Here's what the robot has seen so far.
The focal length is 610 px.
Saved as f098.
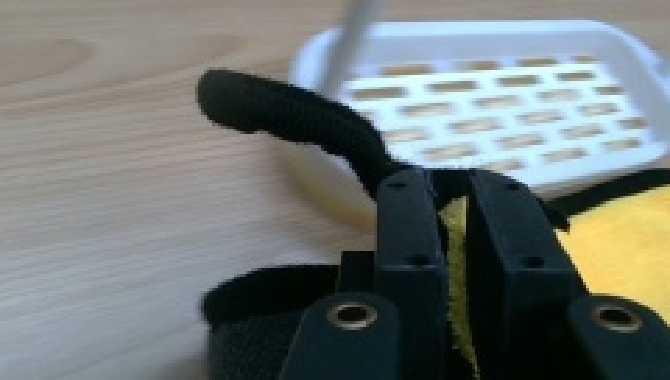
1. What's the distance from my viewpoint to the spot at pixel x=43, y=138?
Its depth is about 17.6 centimeters.
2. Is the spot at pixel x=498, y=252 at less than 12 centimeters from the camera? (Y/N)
Y
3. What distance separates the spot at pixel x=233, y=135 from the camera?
I'd estimate 19.5 centimeters.
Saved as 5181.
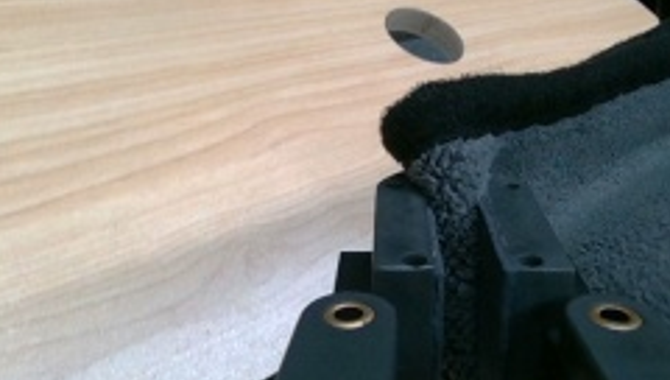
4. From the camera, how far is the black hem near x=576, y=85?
Estimated at 11.4 centimeters.
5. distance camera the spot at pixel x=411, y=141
It's roughly 9.8 centimeters from the lens.
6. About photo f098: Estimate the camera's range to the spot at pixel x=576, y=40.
It's 24.6 centimeters away.
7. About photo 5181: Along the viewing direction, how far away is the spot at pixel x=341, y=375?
I'd say 6.1 centimeters.
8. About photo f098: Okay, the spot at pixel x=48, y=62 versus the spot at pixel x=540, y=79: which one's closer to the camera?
Closer: the spot at pixel x=48, y=62
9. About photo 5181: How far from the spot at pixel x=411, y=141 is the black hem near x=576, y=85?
Approximately 4.0 centimeters.
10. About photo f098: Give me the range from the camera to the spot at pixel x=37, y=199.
16.6 centimeters from the camera.
